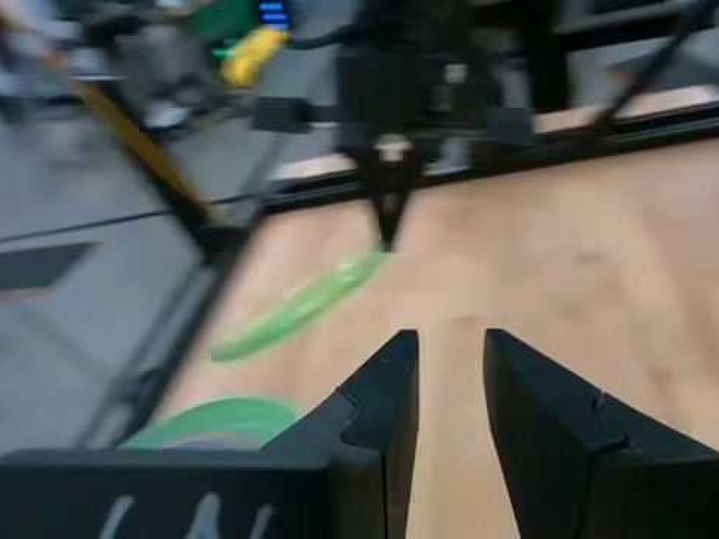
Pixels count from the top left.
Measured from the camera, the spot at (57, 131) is 5374 millimetres away.
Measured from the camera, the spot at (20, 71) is 4321 millimetres away.
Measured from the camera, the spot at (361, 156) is 310 millimetres away.
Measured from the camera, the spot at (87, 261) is 2926 millimetres away.
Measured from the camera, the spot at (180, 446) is 418 millimetres away.
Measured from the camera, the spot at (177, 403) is 539 millimetres away.
